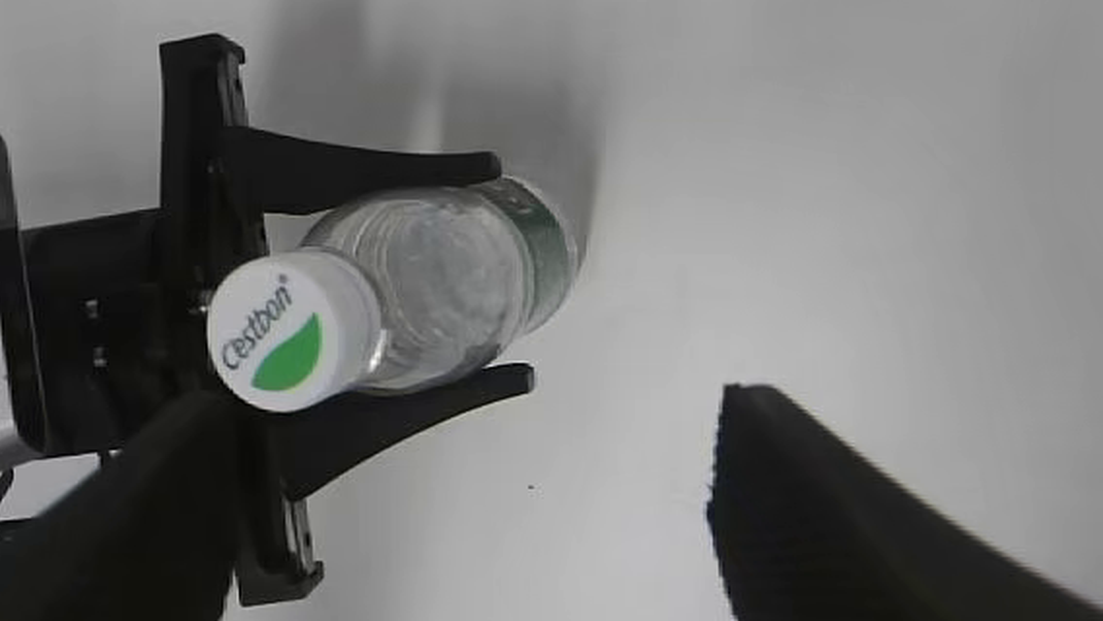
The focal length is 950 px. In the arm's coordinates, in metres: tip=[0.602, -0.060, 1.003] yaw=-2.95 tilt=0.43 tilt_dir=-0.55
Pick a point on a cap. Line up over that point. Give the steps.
Cap: pixel (292, 332)
Going straight down, the gripper lands at: (676, 244)
Error right in the image ~ -0.057 m
Error up in the image ~ 0.001 m
Image right, in the arm's axes = (cos(yaw), sin(yaw)) = (cos(-2.95), sin(-2.95)) = (-0.982, -0.190)
Image up, in the arm's axes = (-sin(yaw), cos(yaw)) = (0.190, -0.982)
Move = error right * image right + error up * image up = -0.057 * (-0.982, -0.190) + 0.001 * (0.190, -0.982) = (0.056, 0.010) m
Target = tip + move = (0.602, -0.060) + (0.056, 0.010) = (0.658, -0.050) m
Length of the move = sqrt(0.056**2 + 0.010**2) = 0.057 m
Lined up to begin with (within 0.02 m)? 0.057 >= 0.02, so no
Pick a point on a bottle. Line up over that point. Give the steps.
Bottle: pixel (445, 288)
Going straight down, the gripper lands at: (676, 244)
Error right in the image ~ -0.045 m
Error up in the image ~ 0.002 m
Image right, in the arm's axes = (cos(yaw), sin(yaw)) = (cos(-2.95), sin(-2.95)) = (-0.982, -0.190)
Image up, in the arm's axes = (-sin(yaw), cos(yaw)) = (0.190, -0.982)
Move = error right * image right + error up * image up = -0.045 * (-0.982, -0.190) + 0.002 * (0.190, -0.982) = (0.045, 0.007) m
Target = tip + move = (0.602, -0.060) + (0.045, 0.007) = (0.647, -0.053) m
Length of the move = sqrt(0.045**2 + 0.007**2) = 0.046 m
Lined up to begin with (within 0.02 m)? 0.046 >= 0.02, so no
